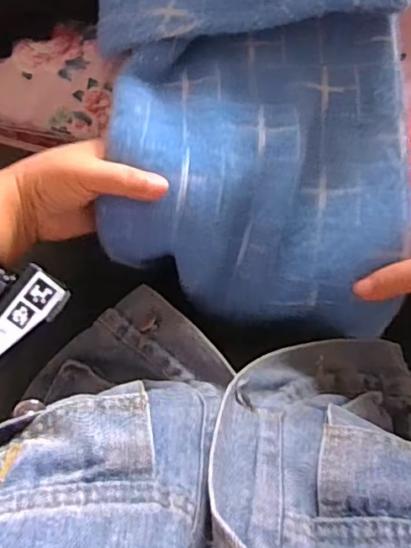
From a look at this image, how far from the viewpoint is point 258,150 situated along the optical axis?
375 mm

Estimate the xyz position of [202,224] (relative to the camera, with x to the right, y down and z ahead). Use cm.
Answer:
(-0.2, -3.7, 37.3)

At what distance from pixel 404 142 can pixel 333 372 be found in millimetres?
189

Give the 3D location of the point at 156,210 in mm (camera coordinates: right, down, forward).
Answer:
(-34, -46, 360)

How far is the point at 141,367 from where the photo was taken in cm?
40.9

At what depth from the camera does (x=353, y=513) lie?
24.5 centimetres

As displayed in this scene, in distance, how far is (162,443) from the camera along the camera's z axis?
27.9 cm

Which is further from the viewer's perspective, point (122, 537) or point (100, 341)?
point (100, 341)

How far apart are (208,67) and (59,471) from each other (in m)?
0.293

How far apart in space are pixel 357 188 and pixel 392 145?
1.73 inches

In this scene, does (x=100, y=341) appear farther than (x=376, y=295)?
Yes

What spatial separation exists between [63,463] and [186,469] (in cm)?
5.5

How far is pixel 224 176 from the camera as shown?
1.198ft

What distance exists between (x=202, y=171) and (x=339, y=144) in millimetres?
119

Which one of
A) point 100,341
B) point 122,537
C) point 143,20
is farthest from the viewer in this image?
point 100,341

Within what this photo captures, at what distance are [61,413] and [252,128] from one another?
225mm

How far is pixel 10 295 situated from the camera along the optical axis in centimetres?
34.0

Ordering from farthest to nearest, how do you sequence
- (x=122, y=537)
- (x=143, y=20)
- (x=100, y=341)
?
(x=100, y=341), (x=143, y=20), (x=122, y=537)

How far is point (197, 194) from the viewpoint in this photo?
35.8cm

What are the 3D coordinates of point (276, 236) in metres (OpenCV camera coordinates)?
(0.053, -0.030, 0.390)

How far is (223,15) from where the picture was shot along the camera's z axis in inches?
14.69

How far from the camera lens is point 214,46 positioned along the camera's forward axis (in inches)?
15.99
